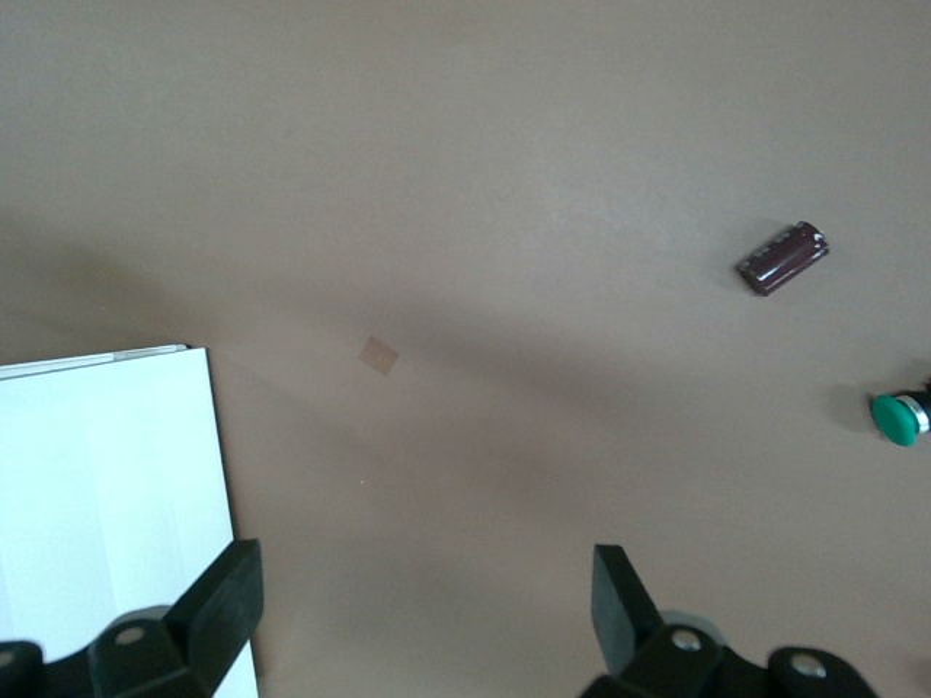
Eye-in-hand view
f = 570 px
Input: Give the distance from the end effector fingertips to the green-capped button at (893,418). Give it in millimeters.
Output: 390 mm.
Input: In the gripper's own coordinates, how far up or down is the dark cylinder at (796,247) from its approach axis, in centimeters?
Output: 10.5 cm up.
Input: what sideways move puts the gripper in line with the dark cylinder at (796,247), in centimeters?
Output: 24.1 cm to the right.
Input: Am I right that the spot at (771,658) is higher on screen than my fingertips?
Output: No.
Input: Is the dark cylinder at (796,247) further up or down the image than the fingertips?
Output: Up.
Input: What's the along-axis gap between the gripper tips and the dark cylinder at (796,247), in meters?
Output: 0.236 m.
